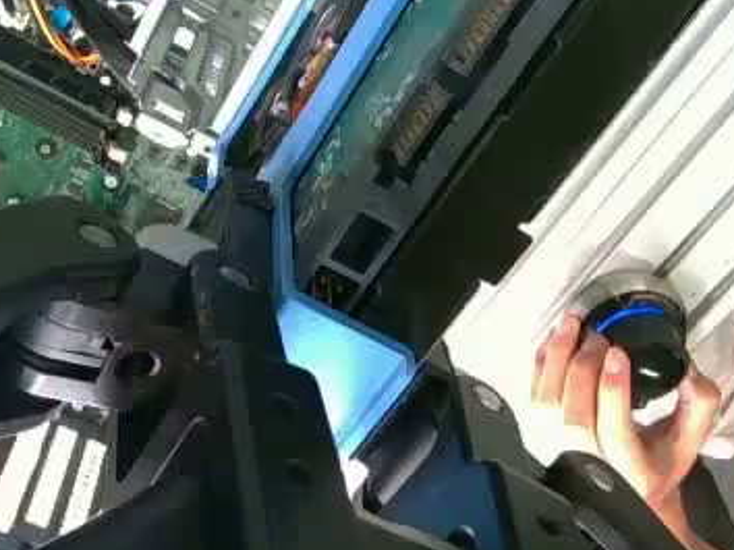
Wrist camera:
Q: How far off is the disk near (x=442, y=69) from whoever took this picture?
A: 12.1 cm
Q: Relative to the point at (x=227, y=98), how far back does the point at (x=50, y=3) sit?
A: 7.1 cm
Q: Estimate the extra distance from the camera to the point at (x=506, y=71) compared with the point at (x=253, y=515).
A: 4.8 cm
